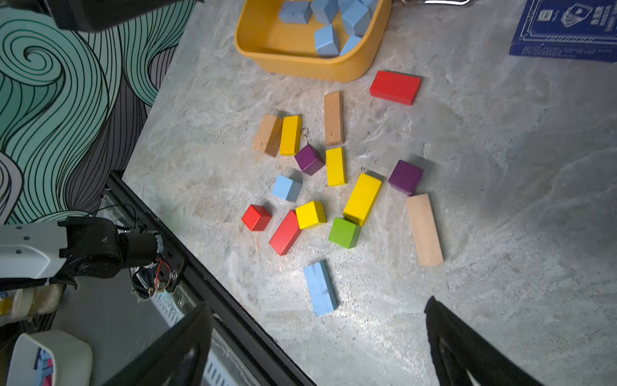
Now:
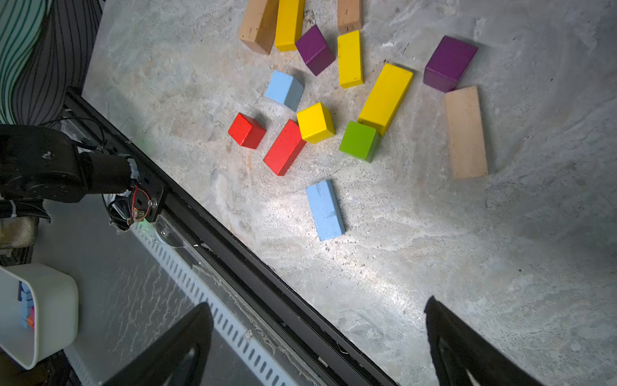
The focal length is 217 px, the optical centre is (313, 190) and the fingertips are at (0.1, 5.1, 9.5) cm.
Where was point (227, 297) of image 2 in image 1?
[233, 368]
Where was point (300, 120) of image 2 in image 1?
[298, 213]
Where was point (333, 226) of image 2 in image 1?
[326, 302]
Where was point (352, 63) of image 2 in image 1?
[337, 170]
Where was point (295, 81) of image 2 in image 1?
[295, 182]
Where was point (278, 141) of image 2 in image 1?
[281, 226]
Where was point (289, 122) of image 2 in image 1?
[290, 212]
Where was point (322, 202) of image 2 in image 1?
[316, 281]
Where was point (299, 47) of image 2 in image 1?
[297, 159]
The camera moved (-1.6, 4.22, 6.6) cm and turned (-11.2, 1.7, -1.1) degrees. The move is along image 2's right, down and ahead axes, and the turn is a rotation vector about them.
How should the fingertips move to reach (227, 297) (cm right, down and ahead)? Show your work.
Match in image 1: (233, 368)
Lens distortion: small
Without the rotation = (233, 368) rotated by (11.2, -1.7, 1.1) degrees = (233, 306)
Shift in y = 306 - 297 = 9 px, too small to triangulate
Depth ≈ 30.4 cm
Right of the camera ≈ -12.1 cm
Down from the camera ≈ 14.0 cm
Offset = (right, down, depth) - fingertips = (-12.1, 14.0, 30.4) - (0.1, 5.1, 9.5) = (-12.2, 8.9, 20.9) cm
Between the fingers? no
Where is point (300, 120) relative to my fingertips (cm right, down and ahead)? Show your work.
Match in image 1: (298, 213)
Lens distortion: small, but non-square pixels can throw off triangulation
Depth ≈ 23.7 cm
Right of the camera ≈ -1.4 cm
Down from the camera ≈ -7.2 cm
Offset = (right, down, depth) - fingertips = (-1.4, -7.2, 23.7) - (0.1, 5.1, 9.5) = (-1.5, -12.3, 14.2) cm
Between the fingers? no
